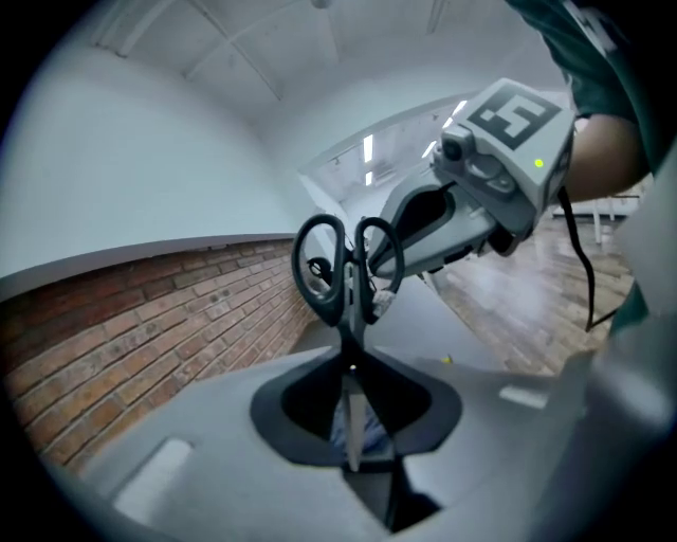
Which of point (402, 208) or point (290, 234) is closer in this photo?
point (402, 208)

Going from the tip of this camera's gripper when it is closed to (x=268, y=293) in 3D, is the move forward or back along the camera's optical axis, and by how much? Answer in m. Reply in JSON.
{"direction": "forward", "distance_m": 0.812}

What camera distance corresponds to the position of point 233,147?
92.1 cm

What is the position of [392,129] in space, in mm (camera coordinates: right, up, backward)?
(1091, 3255, -2937)

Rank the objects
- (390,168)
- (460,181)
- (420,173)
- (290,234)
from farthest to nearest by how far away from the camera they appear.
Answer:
(390,168)
(290,234)
(420,173)
(460,181)

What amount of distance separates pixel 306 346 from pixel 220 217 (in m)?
0.791

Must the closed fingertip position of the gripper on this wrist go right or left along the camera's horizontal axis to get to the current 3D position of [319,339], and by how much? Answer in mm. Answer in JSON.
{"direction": "left", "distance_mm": 148}

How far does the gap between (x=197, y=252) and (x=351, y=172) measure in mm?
4672

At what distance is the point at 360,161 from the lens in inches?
152.16

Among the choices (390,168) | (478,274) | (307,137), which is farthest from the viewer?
(390,168)

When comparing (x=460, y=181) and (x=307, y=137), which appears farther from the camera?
(x=307, y=137)

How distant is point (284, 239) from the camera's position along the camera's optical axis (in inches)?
55.25

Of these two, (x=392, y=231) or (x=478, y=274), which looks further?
(x=478, y=274)

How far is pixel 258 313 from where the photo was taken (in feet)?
2.564

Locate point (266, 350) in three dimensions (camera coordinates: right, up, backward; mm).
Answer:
(-402, -412, -702)

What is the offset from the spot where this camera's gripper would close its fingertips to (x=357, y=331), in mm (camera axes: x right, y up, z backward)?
(-1, 12, 9)

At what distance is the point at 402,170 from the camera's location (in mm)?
4841

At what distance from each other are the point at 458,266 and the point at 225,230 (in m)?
2.906

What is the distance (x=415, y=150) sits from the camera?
13.553 ft

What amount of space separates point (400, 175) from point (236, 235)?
5.719 meters

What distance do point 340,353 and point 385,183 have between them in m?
5.842

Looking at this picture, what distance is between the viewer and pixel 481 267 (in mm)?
1873

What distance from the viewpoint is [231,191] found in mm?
769

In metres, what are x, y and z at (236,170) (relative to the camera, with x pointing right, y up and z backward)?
(-0.760, 0.682, -0.875)

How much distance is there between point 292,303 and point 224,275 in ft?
1.692

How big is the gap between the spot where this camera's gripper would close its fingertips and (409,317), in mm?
570

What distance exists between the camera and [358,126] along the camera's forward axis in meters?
1.416
